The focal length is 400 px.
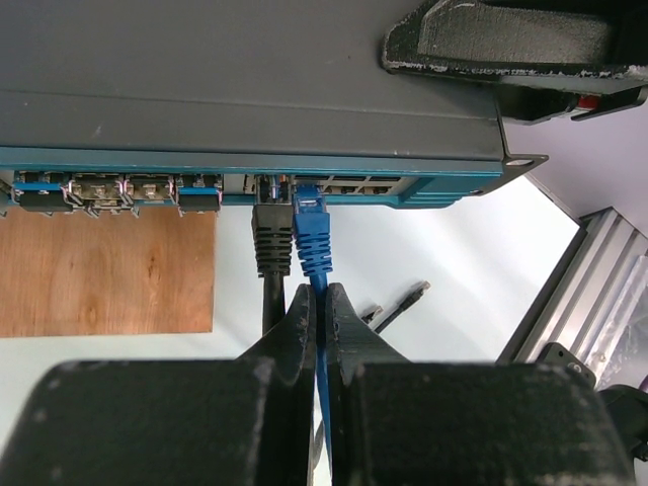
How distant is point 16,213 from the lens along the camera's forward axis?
1.218 feet

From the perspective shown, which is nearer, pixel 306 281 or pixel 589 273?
pixel 306 281

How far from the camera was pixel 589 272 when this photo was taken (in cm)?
50.6

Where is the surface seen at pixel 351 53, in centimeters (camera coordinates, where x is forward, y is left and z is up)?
(13.5, -0.8, 6.6)

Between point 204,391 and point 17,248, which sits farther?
point 17,248

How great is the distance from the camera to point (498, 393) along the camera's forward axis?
33 mm

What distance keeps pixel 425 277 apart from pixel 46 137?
403 millimetres

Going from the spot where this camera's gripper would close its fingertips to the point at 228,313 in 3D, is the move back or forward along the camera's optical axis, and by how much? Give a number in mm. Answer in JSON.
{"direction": "forward", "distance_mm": 250}

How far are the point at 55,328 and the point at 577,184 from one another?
645mm

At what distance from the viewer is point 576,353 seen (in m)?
0.47

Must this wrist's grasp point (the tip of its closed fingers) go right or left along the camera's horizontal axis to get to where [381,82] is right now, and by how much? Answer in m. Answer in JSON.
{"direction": "right", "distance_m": 0.020}

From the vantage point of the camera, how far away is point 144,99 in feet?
0.38

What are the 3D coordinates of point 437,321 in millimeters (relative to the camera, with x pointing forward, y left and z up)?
(446, -125, -85)

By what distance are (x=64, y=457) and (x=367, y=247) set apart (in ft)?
1.39

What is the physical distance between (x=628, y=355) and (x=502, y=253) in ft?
0.66

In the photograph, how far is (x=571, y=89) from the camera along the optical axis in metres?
0.14

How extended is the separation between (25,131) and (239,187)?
0.06 meters

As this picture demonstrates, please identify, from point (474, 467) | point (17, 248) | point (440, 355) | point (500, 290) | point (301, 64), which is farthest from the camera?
point (500, 290)

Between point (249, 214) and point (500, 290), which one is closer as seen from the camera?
point (249, 214)

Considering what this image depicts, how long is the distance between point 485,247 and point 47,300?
1.541ft

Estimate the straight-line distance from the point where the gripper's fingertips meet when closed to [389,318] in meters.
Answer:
0.30

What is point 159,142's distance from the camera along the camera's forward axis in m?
0.11

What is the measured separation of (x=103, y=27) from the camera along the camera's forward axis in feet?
0.38

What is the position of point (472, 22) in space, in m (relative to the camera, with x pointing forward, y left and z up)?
(0.128, -0.047, 0.073)

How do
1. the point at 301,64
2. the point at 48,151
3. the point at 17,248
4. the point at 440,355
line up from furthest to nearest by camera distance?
the point at 440,355 > the point at 17,248 > the point at 301,64 > the point at 48,151

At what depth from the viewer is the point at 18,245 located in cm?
36.5

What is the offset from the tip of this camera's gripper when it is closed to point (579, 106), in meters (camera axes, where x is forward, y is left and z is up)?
(0.007, -0.103, 0.073)
